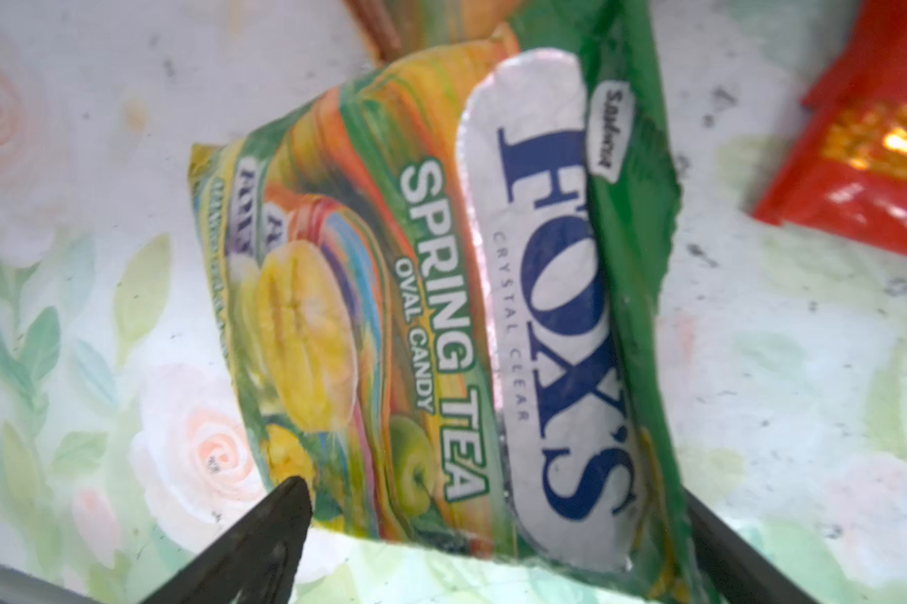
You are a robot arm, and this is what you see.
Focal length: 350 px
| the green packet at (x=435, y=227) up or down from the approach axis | Up. |
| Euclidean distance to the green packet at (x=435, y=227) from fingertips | 69mm. |
